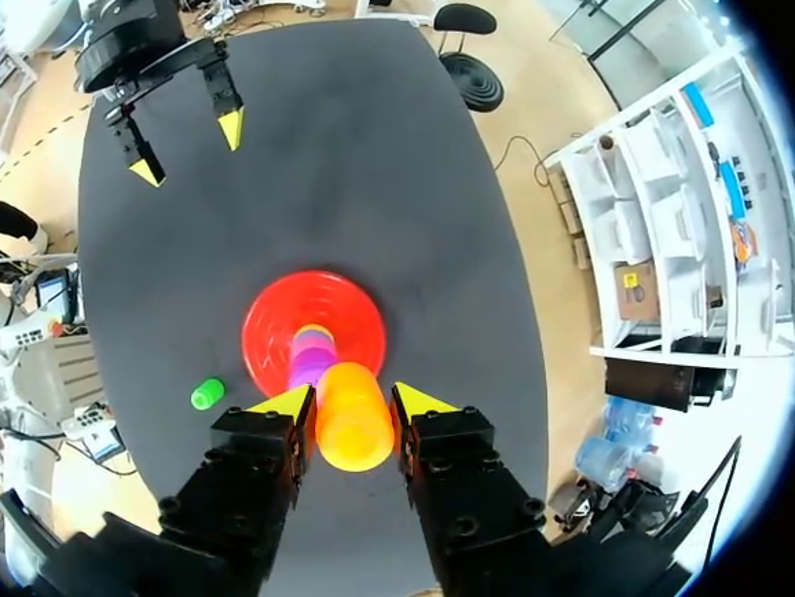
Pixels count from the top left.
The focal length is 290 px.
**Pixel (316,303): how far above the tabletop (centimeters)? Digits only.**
2.1

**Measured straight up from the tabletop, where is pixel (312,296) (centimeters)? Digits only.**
2.0

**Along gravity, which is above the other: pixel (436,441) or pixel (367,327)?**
pixel (436,441)

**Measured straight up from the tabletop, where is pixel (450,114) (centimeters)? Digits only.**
0.0

